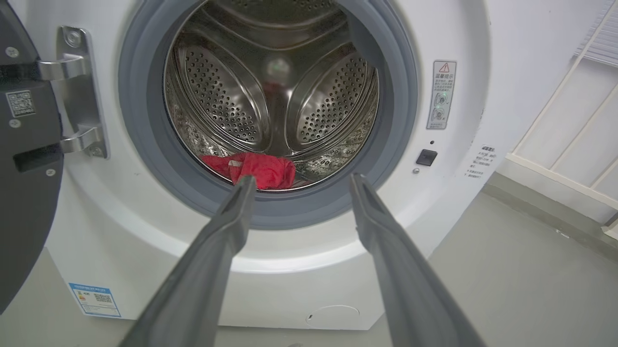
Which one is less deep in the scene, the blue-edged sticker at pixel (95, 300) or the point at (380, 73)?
the point at (380, 73)
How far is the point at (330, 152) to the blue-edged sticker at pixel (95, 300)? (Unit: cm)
approx. 60.2 cm
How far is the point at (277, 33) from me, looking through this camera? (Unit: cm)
approx. 56.2 cm
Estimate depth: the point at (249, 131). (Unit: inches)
approx. 27.5 in
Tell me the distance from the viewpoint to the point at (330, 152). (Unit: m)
approx. 0.684 m
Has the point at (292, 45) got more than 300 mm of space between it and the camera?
yes
